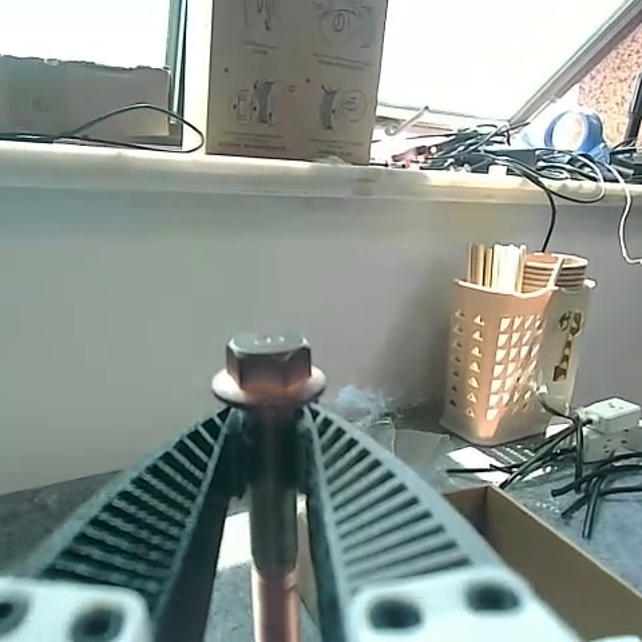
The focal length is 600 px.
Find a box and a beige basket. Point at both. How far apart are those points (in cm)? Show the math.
Box: at (282, 74), depth ≈ 60.0 cm
Beige basket: at (502, 355), depth ≈ 62.6 cm
Offset in the image plane ≈ 36.1 cm
Depth offset = 62.6 - 60.0 = 2.6 cm
Total distance = √(offset in the image plane² + depth offset²) = √(36.1² + 2.6²) = 36.2 cm
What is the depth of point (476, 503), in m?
0.432
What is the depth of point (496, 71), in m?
1.449
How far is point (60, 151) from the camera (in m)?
0.444
